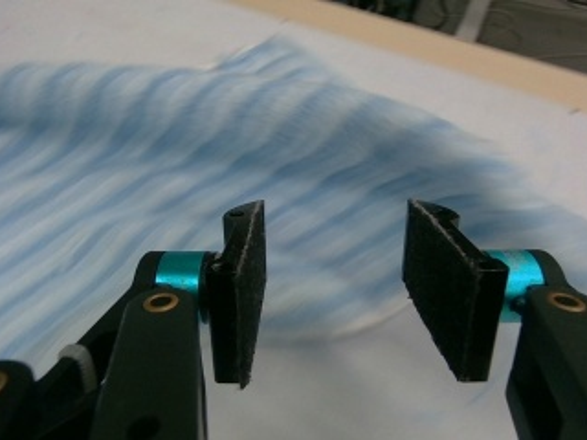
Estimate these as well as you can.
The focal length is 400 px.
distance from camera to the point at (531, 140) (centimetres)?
Roughly 21.7 cm.
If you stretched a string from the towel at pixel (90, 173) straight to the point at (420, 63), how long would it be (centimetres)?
Roughly 21.1 cm.
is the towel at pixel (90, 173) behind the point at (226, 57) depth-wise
No.
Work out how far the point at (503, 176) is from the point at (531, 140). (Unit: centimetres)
Roughly 3.6 cm.
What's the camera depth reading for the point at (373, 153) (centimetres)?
Roughly 21.2 cm.
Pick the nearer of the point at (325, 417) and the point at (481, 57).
The point at (325, 417).
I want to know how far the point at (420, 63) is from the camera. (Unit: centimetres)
Roughly 26.0 cm.
